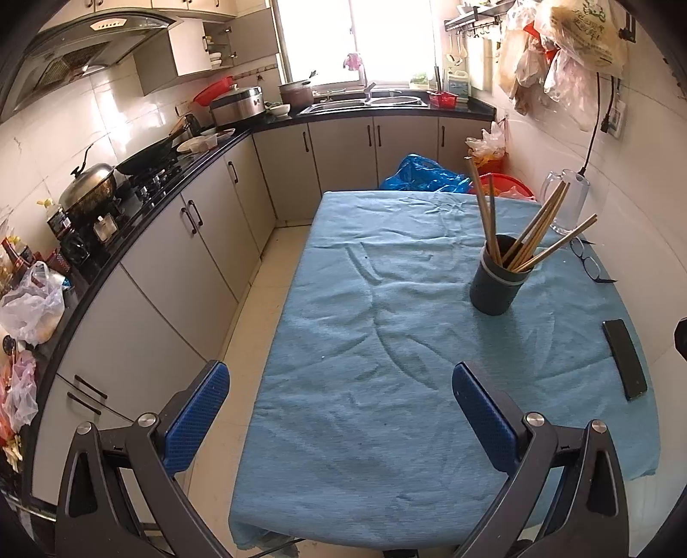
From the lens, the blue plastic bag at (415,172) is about 92.2cm away.
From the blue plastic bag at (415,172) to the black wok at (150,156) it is 114.1cm.
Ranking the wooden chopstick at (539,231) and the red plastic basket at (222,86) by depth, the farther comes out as the red plastic basket.
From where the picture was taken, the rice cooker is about 116.6cm away.
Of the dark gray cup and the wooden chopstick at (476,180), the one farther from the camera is the dark gray cup.
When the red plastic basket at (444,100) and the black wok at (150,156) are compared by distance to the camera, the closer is the black wok.
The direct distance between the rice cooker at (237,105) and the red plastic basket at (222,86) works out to 36.9cm.
